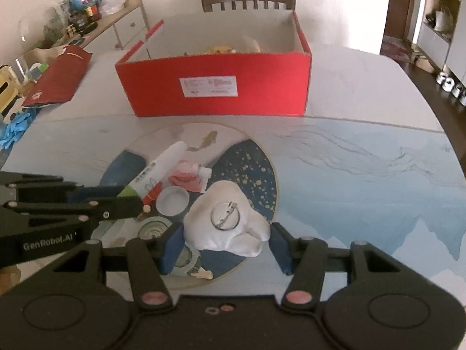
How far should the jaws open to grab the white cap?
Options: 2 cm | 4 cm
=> 4 cm
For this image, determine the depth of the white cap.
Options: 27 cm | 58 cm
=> 27 cm
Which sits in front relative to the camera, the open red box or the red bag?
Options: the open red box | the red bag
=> the open red box
